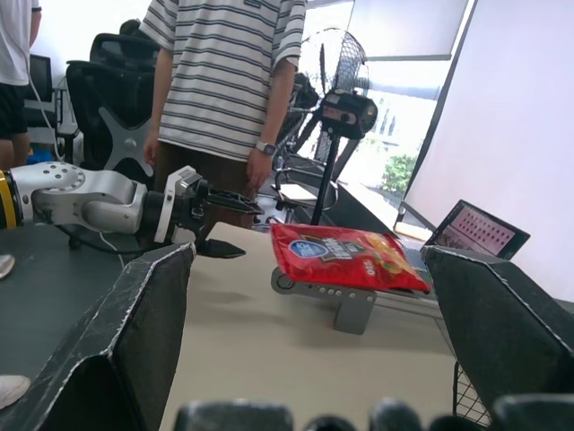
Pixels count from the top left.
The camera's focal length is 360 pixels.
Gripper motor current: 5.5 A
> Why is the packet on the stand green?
It isn't green; it's mostly red.
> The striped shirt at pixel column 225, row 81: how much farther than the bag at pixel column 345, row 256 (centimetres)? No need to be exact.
58
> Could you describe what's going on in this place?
This looks like a bright office or lab where a robot arm reaches over a pale table. A shiny packet rests on a grey stand, and a person stands behind the table. There are office chairs and a fan in the background, near a large window.
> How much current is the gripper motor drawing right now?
5.5 A
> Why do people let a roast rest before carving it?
Resting lets the juices settle back through the meat, so less runs out when it's cut.
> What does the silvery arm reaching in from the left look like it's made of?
Mostly metal, with black parts
